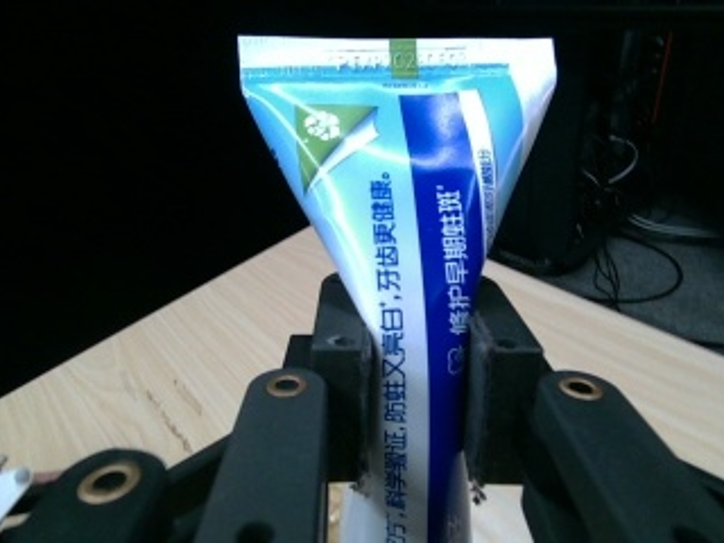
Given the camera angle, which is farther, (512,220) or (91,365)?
(512,220)

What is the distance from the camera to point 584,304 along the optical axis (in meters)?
0.442

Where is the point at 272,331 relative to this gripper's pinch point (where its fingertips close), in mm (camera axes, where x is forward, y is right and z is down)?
(361, -94, 51)

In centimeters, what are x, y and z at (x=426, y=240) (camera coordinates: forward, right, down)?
(8.2, 1.1, -0.5)

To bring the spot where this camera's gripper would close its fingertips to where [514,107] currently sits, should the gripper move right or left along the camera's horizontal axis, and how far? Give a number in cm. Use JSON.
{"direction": "right", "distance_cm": 1.9}

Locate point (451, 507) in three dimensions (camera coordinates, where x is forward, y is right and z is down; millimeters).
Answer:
(89, 16, 43)

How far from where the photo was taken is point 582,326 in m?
0.421

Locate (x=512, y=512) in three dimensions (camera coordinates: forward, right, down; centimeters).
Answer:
(30.4, 9.3, 14.9)

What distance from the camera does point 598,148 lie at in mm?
1445

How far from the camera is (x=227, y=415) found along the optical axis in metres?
0.401

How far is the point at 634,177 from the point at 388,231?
5.764 feet

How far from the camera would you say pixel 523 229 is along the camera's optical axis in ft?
4.896

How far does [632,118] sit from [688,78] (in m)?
0.194

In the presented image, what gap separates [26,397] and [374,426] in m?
0.497

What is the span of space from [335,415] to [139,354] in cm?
45.8

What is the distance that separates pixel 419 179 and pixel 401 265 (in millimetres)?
15

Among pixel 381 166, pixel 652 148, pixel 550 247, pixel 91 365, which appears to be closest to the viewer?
pixel 381 166

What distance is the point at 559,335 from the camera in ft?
1.367

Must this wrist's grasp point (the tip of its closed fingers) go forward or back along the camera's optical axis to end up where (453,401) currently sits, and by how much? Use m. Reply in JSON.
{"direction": "back", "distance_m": 0.027}

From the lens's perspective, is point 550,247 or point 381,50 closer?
point 381,50

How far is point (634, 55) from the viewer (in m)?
1.507

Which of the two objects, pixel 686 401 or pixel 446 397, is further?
pixel 686 401

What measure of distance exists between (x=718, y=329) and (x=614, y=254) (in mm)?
376

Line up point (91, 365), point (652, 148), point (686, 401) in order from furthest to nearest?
point (652, 148), point (91, 365), point (686, 401)

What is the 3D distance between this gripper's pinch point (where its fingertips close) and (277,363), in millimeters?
346

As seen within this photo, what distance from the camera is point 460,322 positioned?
84 millimetres

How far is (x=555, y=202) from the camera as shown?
138.3 centimetres
